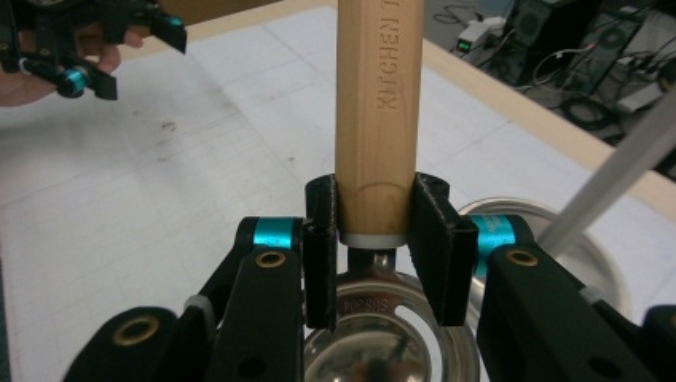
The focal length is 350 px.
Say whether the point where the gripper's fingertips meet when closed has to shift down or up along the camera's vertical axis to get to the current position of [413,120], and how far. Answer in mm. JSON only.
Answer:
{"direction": "up", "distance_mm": 26}

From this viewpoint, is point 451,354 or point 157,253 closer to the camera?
point 451,354

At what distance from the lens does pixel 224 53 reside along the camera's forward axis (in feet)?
1.653

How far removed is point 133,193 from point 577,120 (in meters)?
1.619

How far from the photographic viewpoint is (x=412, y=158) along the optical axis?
9.8cm

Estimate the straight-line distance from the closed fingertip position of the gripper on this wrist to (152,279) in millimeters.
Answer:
238

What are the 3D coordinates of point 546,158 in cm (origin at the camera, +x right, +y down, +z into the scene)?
(22.1, -3.4, 36.6)

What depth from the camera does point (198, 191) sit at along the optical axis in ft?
1.104

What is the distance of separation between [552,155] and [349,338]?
1.198 feet

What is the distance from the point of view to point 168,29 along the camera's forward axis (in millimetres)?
330

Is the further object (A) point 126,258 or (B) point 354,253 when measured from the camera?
(A) point 126,258

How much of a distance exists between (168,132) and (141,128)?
0.035m

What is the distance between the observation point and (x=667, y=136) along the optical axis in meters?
0.166

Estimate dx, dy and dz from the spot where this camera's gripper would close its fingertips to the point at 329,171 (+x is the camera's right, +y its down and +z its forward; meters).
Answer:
(-0.017, -0.027, 0.243)

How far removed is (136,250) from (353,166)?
10.69 inches

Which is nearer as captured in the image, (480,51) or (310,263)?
(310,263)

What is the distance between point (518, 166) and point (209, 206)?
0.313m

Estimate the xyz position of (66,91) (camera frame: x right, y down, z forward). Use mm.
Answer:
(-204, -75, 258)

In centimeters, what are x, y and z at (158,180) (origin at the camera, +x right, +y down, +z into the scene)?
(-17.9, -1.0, 34.6)

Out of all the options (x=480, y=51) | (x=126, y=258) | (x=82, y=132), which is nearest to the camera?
(x=126, y=258)

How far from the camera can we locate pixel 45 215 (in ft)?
1.043

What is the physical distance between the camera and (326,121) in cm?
40.5

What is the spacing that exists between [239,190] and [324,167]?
87 millimetres

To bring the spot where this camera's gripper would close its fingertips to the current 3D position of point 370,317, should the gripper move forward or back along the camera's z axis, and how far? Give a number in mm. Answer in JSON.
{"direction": "back", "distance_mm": 18}

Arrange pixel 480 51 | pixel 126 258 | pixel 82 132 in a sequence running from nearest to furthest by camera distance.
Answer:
pixel 126 258 < pixel 82 132 < pixel 480 51

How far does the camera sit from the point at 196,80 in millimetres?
460

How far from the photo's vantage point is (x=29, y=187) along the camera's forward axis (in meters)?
0.339
